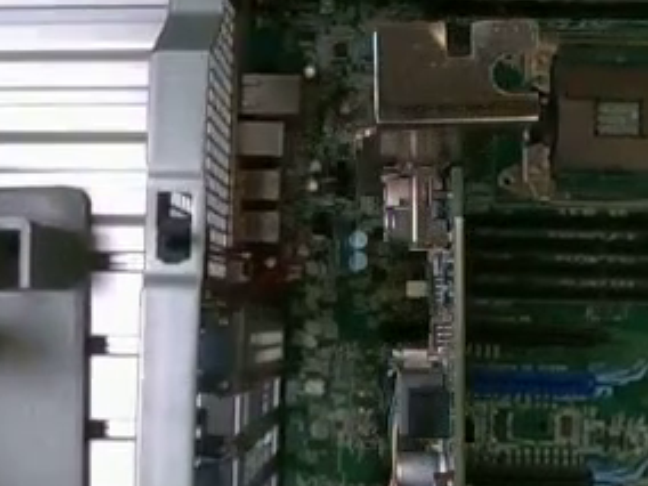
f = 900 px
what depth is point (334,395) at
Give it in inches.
15.5 in

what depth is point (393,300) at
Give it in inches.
15.5 in

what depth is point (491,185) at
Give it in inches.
15.6 in

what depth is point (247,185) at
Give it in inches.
15.1 in

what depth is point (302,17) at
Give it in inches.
16.2 in

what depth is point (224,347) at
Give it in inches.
11.0 in

